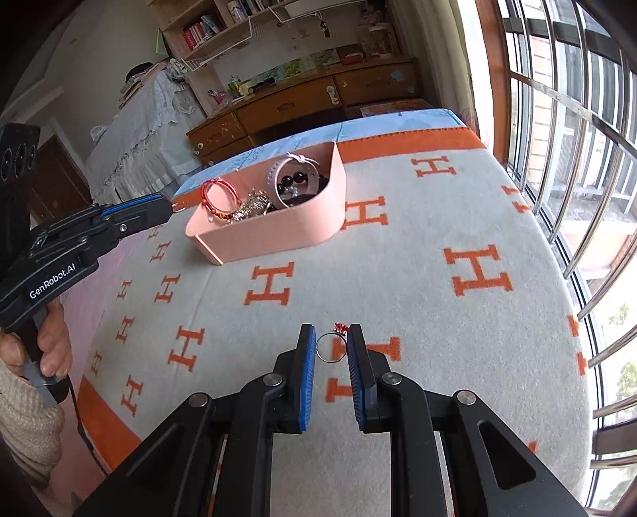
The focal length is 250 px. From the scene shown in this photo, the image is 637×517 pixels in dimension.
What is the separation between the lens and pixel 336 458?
0.382ft

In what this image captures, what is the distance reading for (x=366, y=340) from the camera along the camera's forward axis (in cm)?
15.9

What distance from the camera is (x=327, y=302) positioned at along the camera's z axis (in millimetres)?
187

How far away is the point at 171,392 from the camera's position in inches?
6.97

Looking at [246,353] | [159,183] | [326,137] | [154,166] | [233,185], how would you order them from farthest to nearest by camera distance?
[159,183], [154,166], [326,137], [233,185], [246,353]

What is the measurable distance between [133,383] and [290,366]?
0.259 m

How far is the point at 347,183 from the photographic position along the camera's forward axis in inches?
10.79

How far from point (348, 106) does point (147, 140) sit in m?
1.196

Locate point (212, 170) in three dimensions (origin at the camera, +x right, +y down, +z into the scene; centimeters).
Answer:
(-28.5, -25.4, 51.7)

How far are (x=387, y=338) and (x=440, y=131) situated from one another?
0.325 metres

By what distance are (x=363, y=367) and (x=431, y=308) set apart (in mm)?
95

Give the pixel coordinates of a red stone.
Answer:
[340,328]

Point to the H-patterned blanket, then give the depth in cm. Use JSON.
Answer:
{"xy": [418, 259], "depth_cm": 18.4}

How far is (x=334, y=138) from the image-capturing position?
381 millimetres

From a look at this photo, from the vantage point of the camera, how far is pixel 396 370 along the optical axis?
141 millimetres

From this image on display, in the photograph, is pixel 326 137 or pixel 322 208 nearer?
pixel 322 208

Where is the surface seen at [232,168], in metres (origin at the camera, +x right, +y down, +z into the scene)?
(-0.207, -0.226, 0.463)

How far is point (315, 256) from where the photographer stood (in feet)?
0.722

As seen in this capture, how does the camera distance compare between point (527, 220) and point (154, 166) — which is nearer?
point (527, 220)
